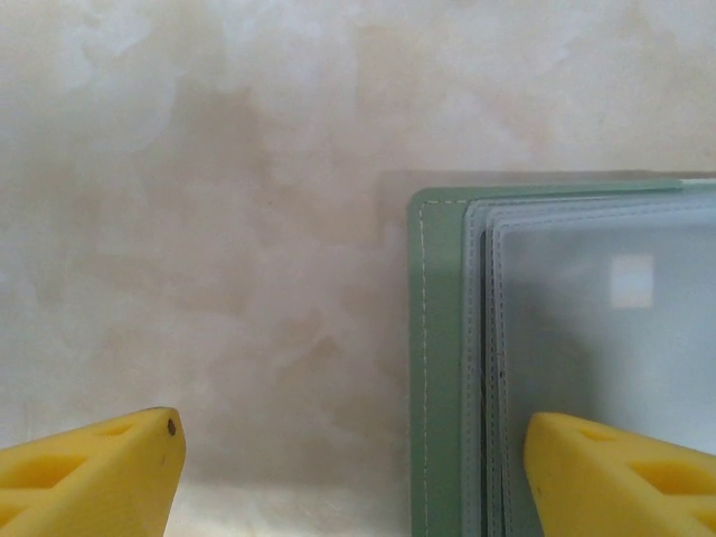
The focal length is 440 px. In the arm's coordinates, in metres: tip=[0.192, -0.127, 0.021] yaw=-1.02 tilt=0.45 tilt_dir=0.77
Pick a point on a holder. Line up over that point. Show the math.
Holder: pixel (442, 369)
Spot straight below the gripper: (360, 410)
Offset right in the picture ≈ 0.020 m
Offset up in the picture ≈ 0.011 m
Picture right, in the arm's axes = (cos(yaw), sin(yaw)) = (cos(-1.02), sin(-1.02)) = (0.523, -0.852)
Picture up, in the arm's axes = (-sin(yaw), cos(yaw)) = (0.852, 0.523)
Move = offset right · picture right + offset up · picture up = 0.020 · (0.523, -0.852) + 0.011 · (0.852, 0.523) = (0.020, -0.011) m
Target = tip + move = (0.192, -0.127) + (0.020, -0.011) = (0.212, -0.138) m
Distance to move = √(0.020² + (-0.011)²) = 0.023 m
Lined up already (within 0.02 m)? 0.023 ≥ 0.02, so no
